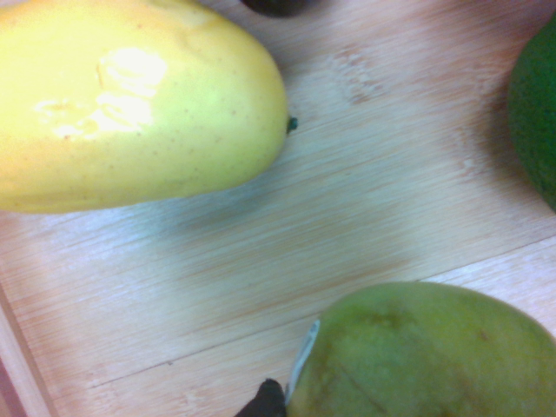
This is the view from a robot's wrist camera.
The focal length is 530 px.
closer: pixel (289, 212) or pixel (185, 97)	Pixel (185, 97).
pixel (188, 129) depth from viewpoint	13 cm.
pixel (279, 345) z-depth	19 cm.
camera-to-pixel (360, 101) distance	18 cm.
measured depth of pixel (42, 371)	18 cm.
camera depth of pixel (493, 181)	19 cm.
